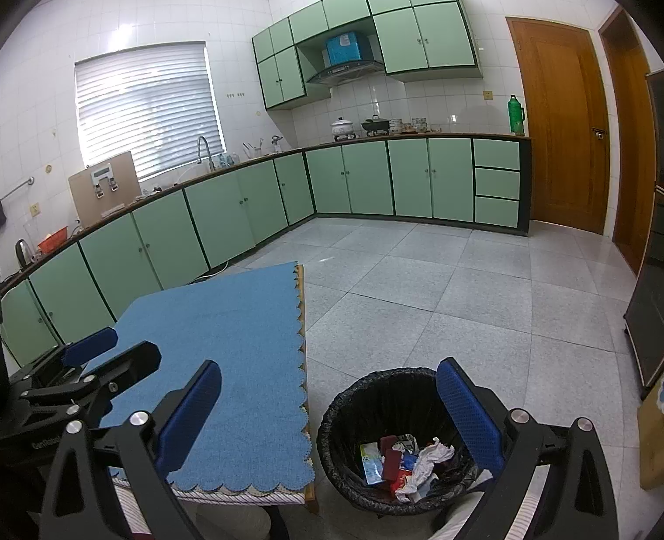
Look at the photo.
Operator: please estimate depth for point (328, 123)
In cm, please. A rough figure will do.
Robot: Maybe 285 cm.
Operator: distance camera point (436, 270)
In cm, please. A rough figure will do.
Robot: I'd estimate 153 cm.
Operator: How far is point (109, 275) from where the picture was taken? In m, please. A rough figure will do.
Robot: I'd say 1.32 m.
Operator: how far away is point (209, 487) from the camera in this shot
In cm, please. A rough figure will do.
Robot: That's 21 cm.
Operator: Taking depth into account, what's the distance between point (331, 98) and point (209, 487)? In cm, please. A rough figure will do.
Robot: 333 cm
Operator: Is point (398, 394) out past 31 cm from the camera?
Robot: yes
